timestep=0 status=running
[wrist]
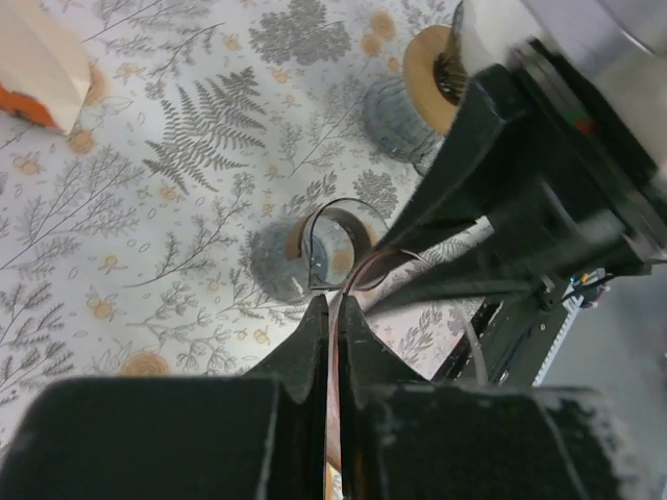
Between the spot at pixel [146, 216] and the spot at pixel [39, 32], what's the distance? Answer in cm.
Approx. 16 centimetres.
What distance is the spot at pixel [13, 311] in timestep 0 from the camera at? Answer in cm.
Approx. 31 centimetres.
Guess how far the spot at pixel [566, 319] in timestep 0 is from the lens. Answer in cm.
Approx. 62 centimetres.
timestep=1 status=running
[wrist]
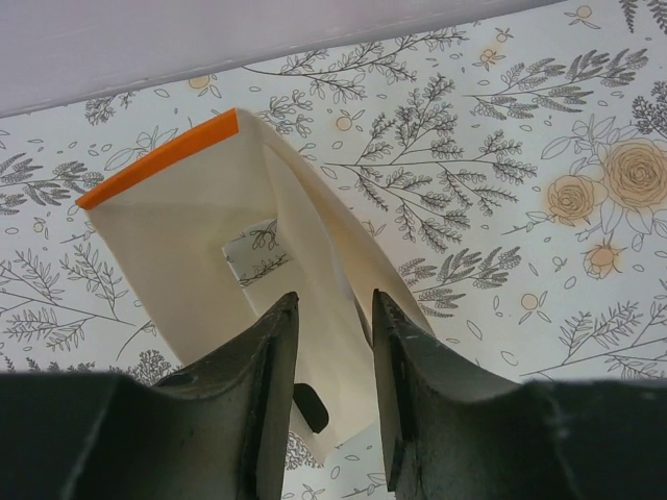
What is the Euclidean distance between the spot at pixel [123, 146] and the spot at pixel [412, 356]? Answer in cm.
Approx. 23 centimetres.
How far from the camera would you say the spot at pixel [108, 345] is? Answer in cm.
Approx. 24 centimetres.
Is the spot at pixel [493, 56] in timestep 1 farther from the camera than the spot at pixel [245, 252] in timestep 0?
No.
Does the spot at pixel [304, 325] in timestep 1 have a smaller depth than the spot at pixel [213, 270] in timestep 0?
Yes.
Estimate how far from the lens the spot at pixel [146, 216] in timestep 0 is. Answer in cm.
Approx. 37 centimetres.
